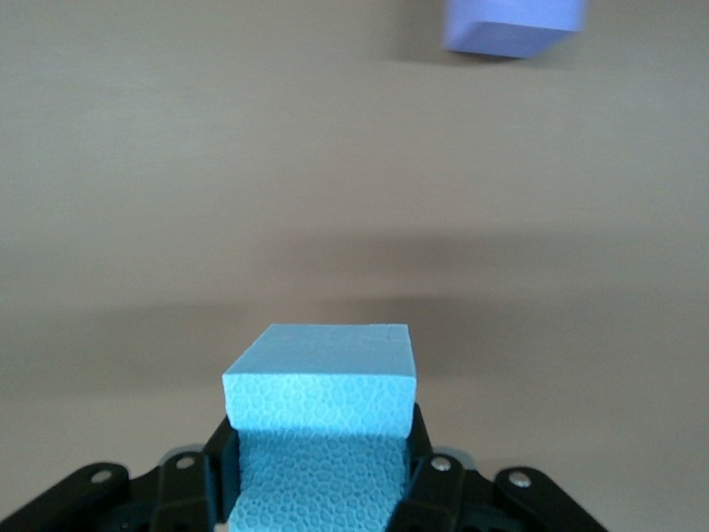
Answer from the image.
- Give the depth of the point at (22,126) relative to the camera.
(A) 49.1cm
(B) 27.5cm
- (B)
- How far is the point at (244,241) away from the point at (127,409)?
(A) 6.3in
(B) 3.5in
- (A)
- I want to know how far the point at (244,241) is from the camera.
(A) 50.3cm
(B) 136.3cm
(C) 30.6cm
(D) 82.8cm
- (C)
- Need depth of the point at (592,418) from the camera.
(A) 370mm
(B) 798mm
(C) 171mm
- (A)
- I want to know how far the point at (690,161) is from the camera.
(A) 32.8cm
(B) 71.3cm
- (A)
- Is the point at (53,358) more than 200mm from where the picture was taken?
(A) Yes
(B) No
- (A)
